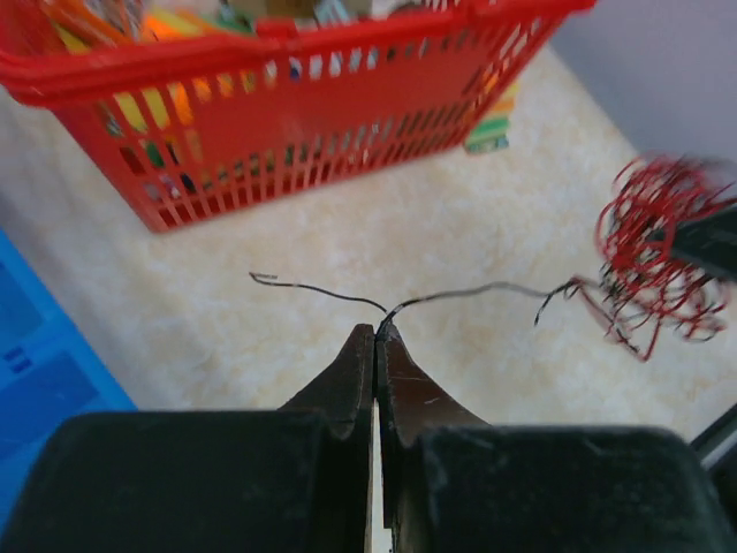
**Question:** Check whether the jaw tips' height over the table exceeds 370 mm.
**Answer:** No.

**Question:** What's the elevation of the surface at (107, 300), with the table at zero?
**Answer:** 0 mm.

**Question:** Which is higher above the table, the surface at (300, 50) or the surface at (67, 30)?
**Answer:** The surface at (300, 50).

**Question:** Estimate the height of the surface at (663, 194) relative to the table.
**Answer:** 220 mm.

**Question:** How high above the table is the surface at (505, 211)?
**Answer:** 0 mm.

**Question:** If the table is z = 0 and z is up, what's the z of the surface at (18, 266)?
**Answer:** 111 mm.

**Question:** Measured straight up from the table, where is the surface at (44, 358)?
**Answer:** 112 mm.

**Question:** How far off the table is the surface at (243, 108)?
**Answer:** 172 mm.

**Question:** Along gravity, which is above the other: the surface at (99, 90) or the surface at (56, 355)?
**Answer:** The surface at (99, 90).

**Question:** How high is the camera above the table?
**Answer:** 432 mm.

